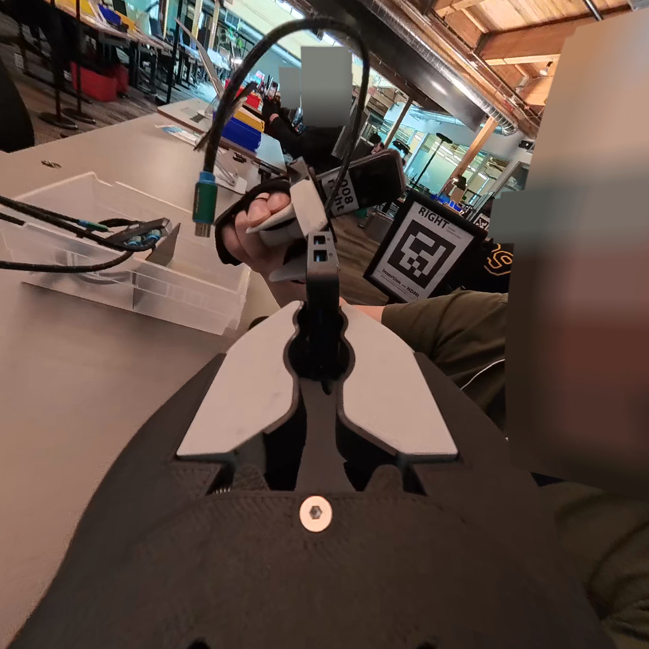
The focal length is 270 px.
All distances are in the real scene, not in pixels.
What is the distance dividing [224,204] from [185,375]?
0.804 m

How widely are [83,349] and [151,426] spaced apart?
36.8 centimetres

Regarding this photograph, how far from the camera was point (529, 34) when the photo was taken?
12.989 ft

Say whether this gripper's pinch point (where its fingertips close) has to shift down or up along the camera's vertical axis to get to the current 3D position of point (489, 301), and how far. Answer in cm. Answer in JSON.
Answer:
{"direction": "up", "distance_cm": 2.6}

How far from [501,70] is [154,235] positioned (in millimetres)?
7186

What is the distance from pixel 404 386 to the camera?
0.266ft

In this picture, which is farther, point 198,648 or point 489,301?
point 489,301

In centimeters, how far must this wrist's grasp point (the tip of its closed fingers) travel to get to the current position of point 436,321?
33.3

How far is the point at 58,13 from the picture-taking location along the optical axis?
2.462m

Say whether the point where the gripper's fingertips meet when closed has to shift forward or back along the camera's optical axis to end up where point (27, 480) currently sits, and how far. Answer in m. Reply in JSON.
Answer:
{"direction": "forward", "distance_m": 0.089}

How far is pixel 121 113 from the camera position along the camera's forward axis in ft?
10.809

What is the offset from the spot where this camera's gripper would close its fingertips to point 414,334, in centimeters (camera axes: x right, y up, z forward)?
(14.6, -2.5, 29.4)

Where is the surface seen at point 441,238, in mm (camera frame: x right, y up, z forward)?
(336, 246, 782)

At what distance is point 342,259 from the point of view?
318.0 cm

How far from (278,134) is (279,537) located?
2384 mm

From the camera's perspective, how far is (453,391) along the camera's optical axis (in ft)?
0.261

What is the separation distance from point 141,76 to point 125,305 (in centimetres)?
669.3

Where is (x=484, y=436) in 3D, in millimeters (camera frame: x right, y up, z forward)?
(40, -28, 67)

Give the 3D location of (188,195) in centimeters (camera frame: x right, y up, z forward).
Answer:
(-44.6, 42.2, 89.1)

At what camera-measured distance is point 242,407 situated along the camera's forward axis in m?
0.075

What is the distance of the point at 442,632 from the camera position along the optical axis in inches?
1.48

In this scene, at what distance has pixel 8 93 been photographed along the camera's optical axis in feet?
2.546

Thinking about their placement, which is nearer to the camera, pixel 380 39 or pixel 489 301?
pixel 489 301

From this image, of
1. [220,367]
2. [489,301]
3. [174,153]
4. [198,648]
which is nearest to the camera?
[198,648]

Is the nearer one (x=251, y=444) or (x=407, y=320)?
(x=251, y=444)

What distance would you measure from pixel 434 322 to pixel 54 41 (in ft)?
14.240

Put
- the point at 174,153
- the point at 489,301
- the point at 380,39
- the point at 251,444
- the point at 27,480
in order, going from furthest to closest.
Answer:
the point at 380,39 → the point at 174,153 → the point at 489,301 → the point at 27,480 → the point at 251,444
